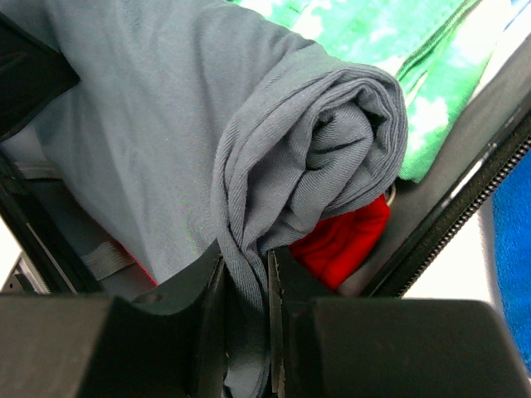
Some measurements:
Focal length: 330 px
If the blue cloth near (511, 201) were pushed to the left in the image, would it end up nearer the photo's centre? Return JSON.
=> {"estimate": "yes"}
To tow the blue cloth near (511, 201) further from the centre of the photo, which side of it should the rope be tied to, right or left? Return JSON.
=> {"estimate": "right"}
